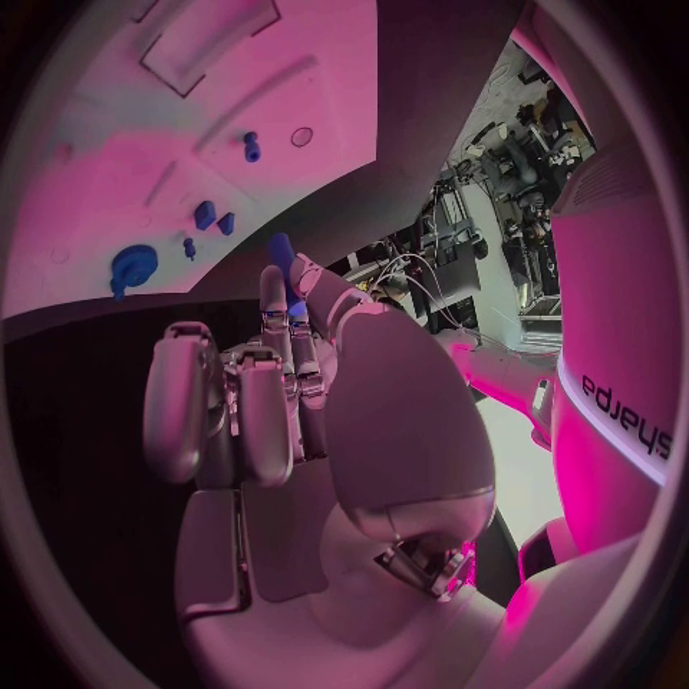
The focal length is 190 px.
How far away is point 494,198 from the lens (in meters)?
2.070

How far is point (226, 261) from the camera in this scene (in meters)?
0.307

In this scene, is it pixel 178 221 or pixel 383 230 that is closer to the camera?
pixel 178 221

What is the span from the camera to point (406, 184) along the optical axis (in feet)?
1.081

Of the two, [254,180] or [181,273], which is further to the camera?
[181,273]

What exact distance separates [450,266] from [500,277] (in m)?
2.065

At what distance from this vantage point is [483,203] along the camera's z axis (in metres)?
2.165

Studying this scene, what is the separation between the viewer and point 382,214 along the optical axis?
443 millimetres

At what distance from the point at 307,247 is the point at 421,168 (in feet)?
0.961

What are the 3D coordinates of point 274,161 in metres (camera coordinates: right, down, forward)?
(-0.066, -0.150, 0.159)

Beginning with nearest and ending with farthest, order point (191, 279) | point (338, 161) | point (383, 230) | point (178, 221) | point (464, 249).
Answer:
1. point (178, 221)
2. point (338, 161)
3. point (191, 279)
4. point (383, 230)
5. point (464, 249)

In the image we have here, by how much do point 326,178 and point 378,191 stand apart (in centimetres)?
14.2

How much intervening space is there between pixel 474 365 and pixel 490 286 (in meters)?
3.036

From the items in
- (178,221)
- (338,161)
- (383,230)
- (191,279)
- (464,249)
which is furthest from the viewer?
(464,249)

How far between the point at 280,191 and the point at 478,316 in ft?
10.962

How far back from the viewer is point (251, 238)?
0.289 m

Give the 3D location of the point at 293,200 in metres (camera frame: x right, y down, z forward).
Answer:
(-0.065, -0.167, 0.246)

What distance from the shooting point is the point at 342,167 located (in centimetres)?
22.0

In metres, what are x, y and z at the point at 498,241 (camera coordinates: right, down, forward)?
(2.514, -1.287, 2.253)

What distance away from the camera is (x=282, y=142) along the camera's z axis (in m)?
0.140

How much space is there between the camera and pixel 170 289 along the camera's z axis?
10.22 inches

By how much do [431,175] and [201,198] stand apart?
404 millimetres

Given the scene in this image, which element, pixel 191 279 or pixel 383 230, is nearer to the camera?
pixel 191 279
